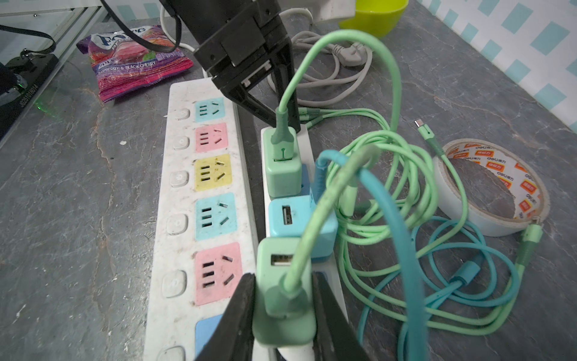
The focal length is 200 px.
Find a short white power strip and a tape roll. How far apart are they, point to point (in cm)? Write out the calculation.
Short white power strip: at (205, 241), depth ≈ 16.0 cm
Tape roll: at (515, 171), depth ≈ 20.1 cm
Gap across the image ≈ 29.9 cm
Depth gap = 20.1 - 16.0 = 4.1 cm
Straight-line distance = sqrt(gap across the image^2 + depth gap^2) = sqrt(29.9^2 + 4.1^2) = 30.2 cm
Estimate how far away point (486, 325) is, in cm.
15.3
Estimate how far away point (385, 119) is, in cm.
26.7
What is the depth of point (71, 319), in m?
0.160
